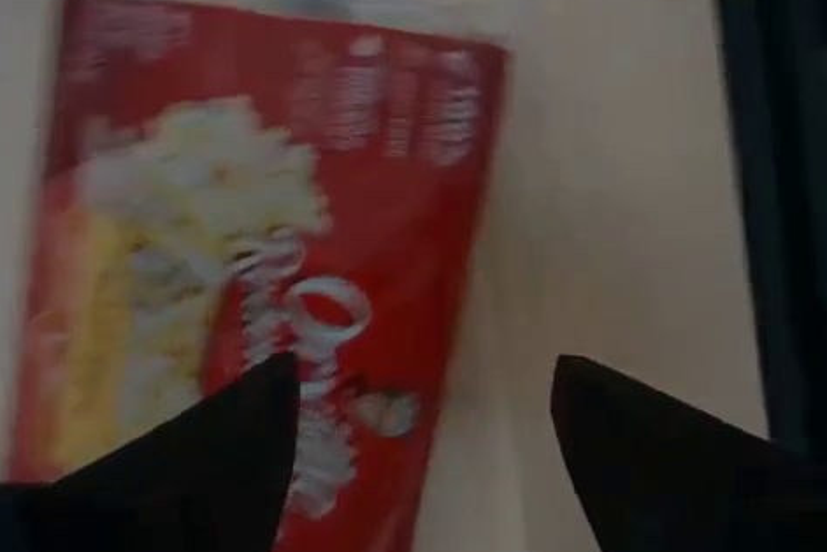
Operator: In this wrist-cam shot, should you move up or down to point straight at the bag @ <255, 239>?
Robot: Up.
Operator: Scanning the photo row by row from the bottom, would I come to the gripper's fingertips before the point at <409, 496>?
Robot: No.
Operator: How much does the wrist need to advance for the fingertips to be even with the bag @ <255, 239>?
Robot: 2.3 centimetres.
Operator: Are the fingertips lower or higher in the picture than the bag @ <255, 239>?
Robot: Lower.
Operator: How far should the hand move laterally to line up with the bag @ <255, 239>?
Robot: Left by 3.8 centimetres.
